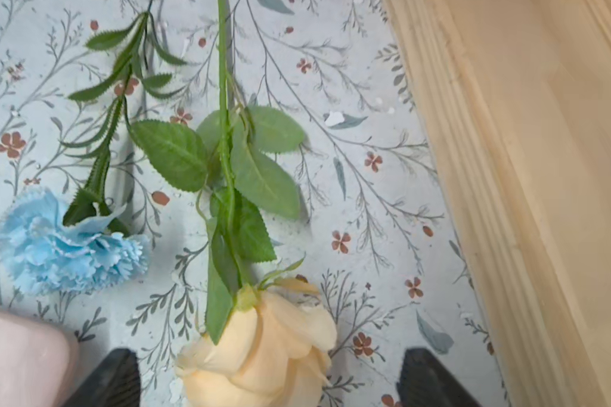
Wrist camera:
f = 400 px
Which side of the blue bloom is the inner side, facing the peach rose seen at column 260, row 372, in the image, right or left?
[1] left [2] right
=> [2]
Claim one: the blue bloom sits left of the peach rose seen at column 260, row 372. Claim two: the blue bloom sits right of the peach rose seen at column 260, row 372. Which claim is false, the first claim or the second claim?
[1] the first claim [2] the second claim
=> [2]
